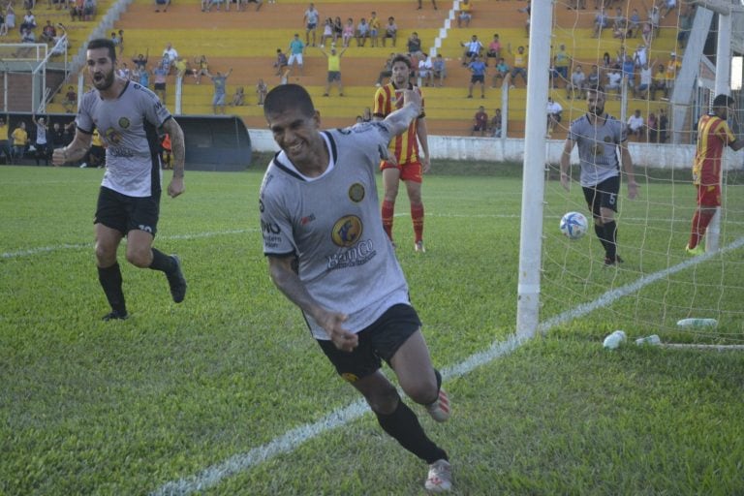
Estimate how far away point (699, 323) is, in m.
6.285
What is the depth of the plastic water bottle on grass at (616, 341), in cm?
559.4
